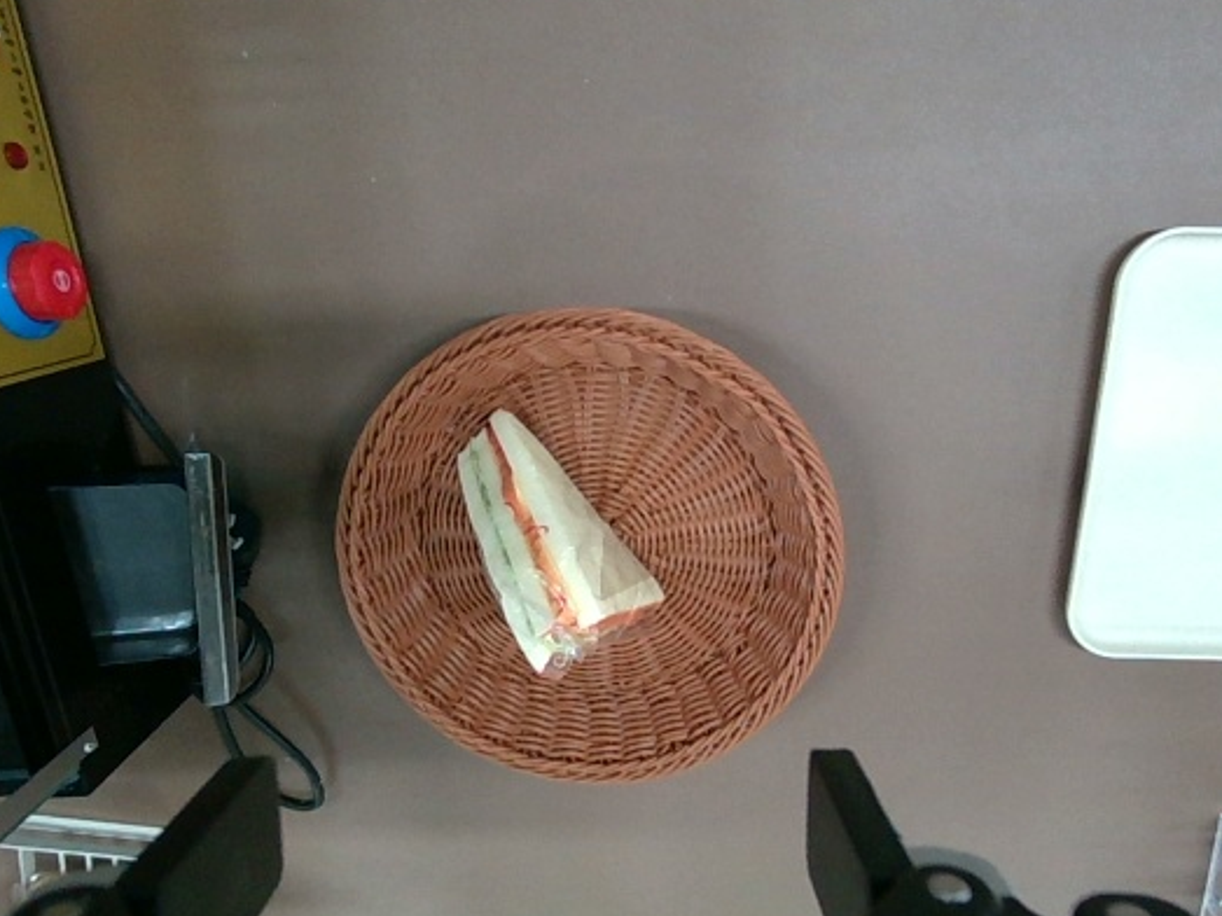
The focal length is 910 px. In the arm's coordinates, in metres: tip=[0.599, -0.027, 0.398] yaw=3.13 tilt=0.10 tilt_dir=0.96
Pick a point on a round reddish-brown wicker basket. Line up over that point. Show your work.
Round reddish-brown wicker basket: pixel (674, 438)
Going straight down, the gripper lands at: (674, 393)
Gap right in the image ≈ -0.001 m
Gap up in the image ≈ -0.027 m
Image right, in the arm's axes = (cos(yaw), sin(yaw)) = (cos(3.13), sin(3.13)) = (-1.000, 0.012)
Image up, in the arm's axes = (-sin(yaw), cos(yaw)) = (-0.012, -1.000)
Move = gap right · image right + gap up · image up = -0.001 · (-1.000, 0.012) + (-0.027) · (-0.012, -1.000) = (0.001, 0.027) m
Target = tip + move = (0.599, -0.027) + (0.001, 0.027) = (0.600, 0.000) m
Distance to move = √(0.001² + 0.027²) = 0.027 m
Already lined up (within 0.02 m)? 0.027 ≥ 0.02, so no
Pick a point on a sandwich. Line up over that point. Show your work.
Sandwich: pixel (571, 585)
Going straight down, the gripper lands at: (674, 393)
Gap right in the image ≈ -0.049 m
Gap up in the image ≈ -0.082 m
Image right, in the arm's axes = (cos(yaw), sin(yaw)) = (cos(3.13), sin(3.13)) = (-1.000, 0.012)
Image up, in the arm's axes = (-sin(yaw), cos(yaw)) = (-0.012, -1.000)
Move = gap right · image right + gap up · image up = -0.049 · (-1.000, 0.012) + (-0.082) · (-0.012, -1.000) = (0.050, 0.081) m
Target = tip + move = (0.599, -0.027) + (0.050, 0.081) = (0.649, 0.054) m
Distance to move = √(0.050² + 0.081²) = 0.095 m
Already lined up (within 0.02 m)? 0.095 ≥ 0.02, so no
